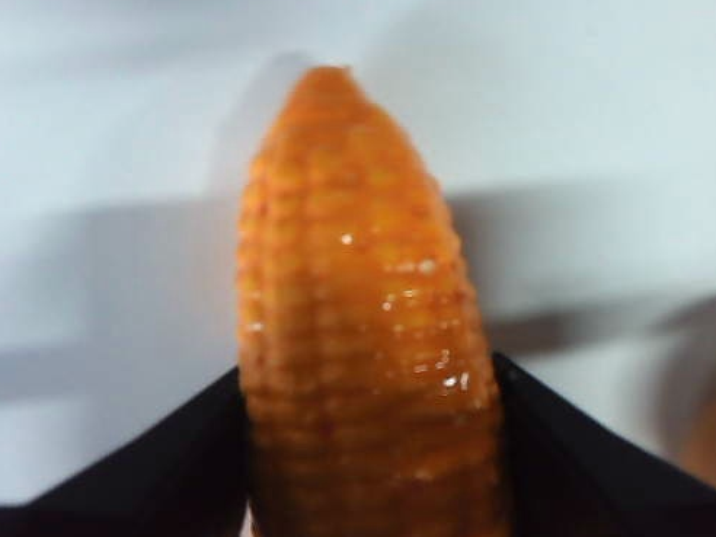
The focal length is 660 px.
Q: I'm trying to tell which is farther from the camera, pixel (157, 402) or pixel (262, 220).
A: pixel (157, 402)
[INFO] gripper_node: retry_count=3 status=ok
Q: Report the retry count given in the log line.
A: The retry count is 3.
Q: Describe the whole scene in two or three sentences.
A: A shiny orange-yellow corn cob fills the middle of the view, with its narrow tip pointing toward the top. Black gripper fingers reach in from the lower left and lower right. The background is whitish and out of focus, with soft grey shadows and a blurry orange-brown shape at the right edge.
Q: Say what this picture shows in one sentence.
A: A blurry close-up shows an orange-yellow ear of corn between two black gripper fingers, against a pale background.
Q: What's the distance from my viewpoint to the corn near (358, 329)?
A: 9.8 cm
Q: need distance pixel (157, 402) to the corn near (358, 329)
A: 6.7 cm
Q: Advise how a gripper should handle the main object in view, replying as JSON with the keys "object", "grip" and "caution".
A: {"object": "corn cob", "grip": "hold it across its sides with gentle, even pressure", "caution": "the surface looks shiny and may be slippery, so move slowly and avoid crushing the kernels"}
